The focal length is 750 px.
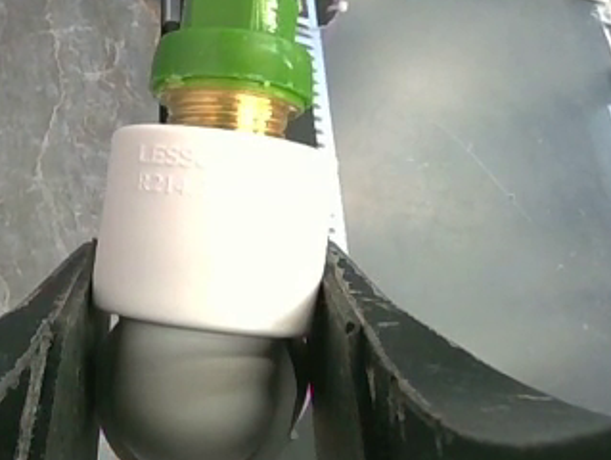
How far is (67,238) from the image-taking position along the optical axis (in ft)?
1.331

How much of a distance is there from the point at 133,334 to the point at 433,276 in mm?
442

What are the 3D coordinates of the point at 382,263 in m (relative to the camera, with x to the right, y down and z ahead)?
(0.050, 0.022, 0.519)

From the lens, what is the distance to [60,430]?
8.7 centimetres

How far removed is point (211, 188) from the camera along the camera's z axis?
10.7 cm

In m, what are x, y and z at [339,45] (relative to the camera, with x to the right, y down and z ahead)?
(0.026, -0.146, 0.589)

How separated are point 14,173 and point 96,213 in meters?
0.051

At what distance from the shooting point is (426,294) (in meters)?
0.531

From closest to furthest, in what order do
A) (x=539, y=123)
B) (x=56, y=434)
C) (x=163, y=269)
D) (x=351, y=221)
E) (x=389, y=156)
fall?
(x=56, y=434) → (x=163, y=269) → (x=351, y=221) → (x=389, y=156) → (x=539, y=123)

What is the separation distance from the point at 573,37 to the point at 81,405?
2.535 ft

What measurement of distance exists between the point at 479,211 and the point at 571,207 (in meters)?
0.110

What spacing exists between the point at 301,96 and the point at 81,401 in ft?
0.187

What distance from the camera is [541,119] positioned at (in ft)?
2.260

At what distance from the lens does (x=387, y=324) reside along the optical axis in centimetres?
10.6

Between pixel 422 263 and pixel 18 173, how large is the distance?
28.1 cm

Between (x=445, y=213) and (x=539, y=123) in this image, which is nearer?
(x=445, y=213)

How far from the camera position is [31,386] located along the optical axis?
0.266ft

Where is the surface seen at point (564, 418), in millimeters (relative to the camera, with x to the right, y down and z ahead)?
(24, 17, 74)

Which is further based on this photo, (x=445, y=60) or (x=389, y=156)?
(x=445, y=60)

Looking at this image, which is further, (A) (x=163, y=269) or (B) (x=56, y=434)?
(A) (x=163, y=269)

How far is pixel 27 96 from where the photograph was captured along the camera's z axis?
0.425 metres

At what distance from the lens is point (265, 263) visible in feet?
0.361

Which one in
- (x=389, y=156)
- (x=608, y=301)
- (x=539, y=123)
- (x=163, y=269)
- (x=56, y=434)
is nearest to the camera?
(x=56, y=434)
